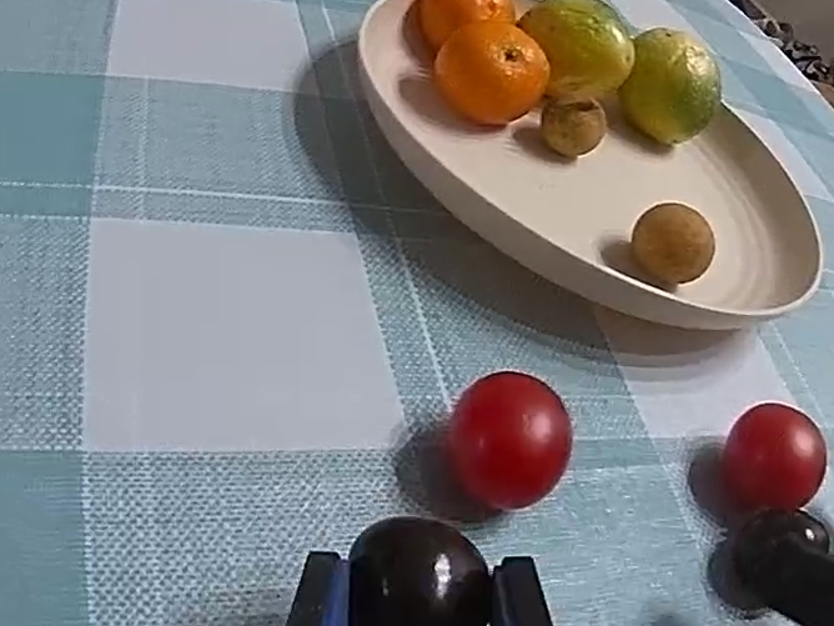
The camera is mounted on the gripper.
Prompt: Let's figure out how wide the red tomato @ (506, 426) is. (Unit: m)
Response: 0.031

Prompt: Distance from the red tomato @ (506, 426) to the cream oval plate @ (742, 184)? (Unit: m)
Response: 0.246

Prompt: From this vantage point, how far off is the cream oval plate? (Unit: m)
Response: 0.354

